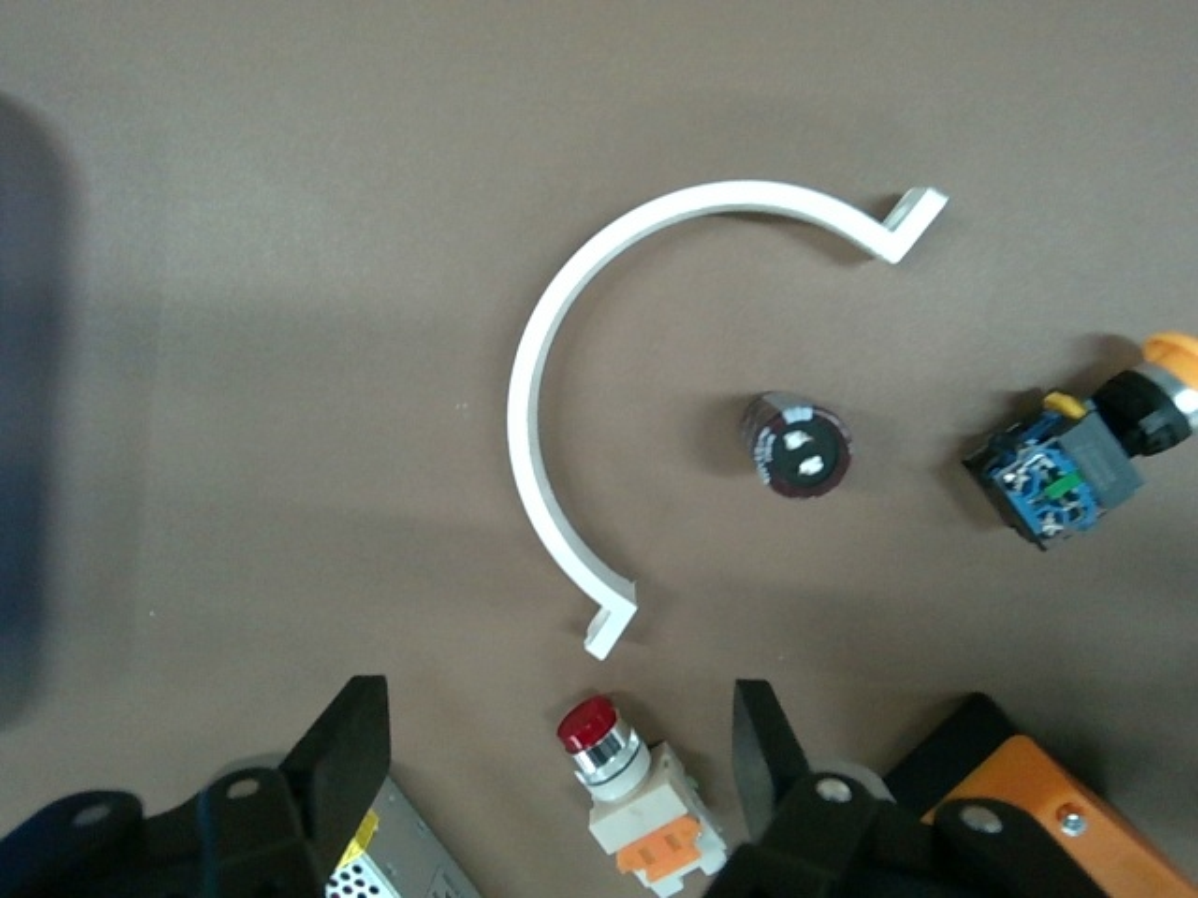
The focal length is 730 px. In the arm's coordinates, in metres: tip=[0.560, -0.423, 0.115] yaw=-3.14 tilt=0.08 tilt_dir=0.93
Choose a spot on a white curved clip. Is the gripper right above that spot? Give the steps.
White curved clip: at (888, 238)
Spot straight below the gripper: (589, 591)
Gap right in the image: about 0.099 m
Gap up in the image: about 0.119 m
Image right, in the arm's axes = (cos(yaw), sin(yaw)) = (cos(-3.14), sin(-3.14)) = (-1.000, -0.002)
Image up, in the arm's axes = (-sin(yaw), cos(yaw)) = (0.002, -1.000)
Move = gap right * image right + gap up * image up = 0.099 * (-1.000, -0.002) + 0.119 * (0.002, -1.000) = (-0.099, -0.119) m
New position = tip + move = (0.560, -0.423) + (-0.099, -0.119) = (0.461, -0.542) m
Distance to move = sqrt((-0.099)^2 + (-0.119)^2) = 0.155 m
Lined up (within 0.02 m)? 0.155 >= 0.02, so no
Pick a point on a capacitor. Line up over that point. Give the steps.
Capacitor: at (800, 448)
Spot straight below the gripper: (589, 591)
Gap right in the image: about 0.068 m
Gap up in the image: about 0.054 m
Image right, in the arm's axes = (cos(yaw), sin(yaw)) = (cos(-3.14), sin(-3.14)) = (-1.000, -0.002)
Image up, in the arm's axes = (-sin(yaw), cos(yaw)) = (0.002, -1.000)
Move = gap right * image right + gap up * image up = 0.068 * (-1.000, -0.002) + 0.054 * (0.002, -1.000) = (-0.068, -0.054) m
New position = tip + move = (0.560, -0.423) + (-0.068, -0.054) = (0.492, -0.477) m
Distance to move = sqrt((-0.068)^2 + (-0.054)^2) = 0.087 m
Lined up before moving (within 0.02 m)? 0.087 >= 0.02, so no
